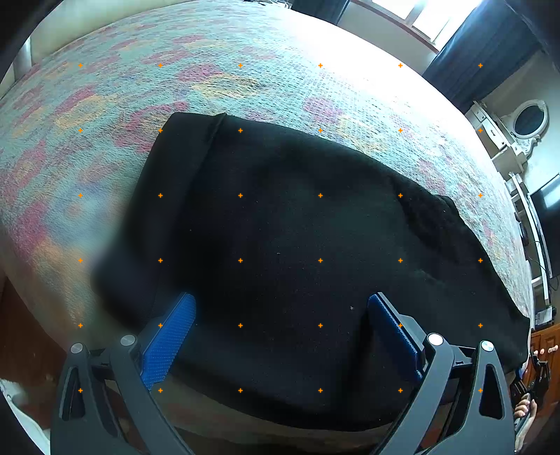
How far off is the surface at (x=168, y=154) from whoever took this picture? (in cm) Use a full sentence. Looking through the camera, the surface at (x=168, y=154) is about 12.3 centimeters away.
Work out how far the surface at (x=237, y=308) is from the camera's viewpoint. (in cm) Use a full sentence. The distance between the camera and the surface at (x=237, y=308) comes out to 10.9 centimeters.
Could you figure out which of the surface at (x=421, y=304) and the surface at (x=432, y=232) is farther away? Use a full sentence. For the surface at (x=421, y=304) versus the surface at (x=432, y=232), the deeper object is the surface at (x=432, y=232).
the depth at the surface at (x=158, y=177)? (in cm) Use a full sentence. The surface at (x=158, y=177) is at a depth of 11.9 centimeters.
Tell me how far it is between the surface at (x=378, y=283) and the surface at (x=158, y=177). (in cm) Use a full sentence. The distance separating the surface at (x=378, y=283) and the surface at (x=158, y=177) is roughly 16.0 centimeters.
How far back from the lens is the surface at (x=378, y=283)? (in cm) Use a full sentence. The surface at (x=378, y=283) is at a depth of 13.0 centimeters.
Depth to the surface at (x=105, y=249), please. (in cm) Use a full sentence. The depth of the surface at (x=105, y=249) is 10.5 centimeters.
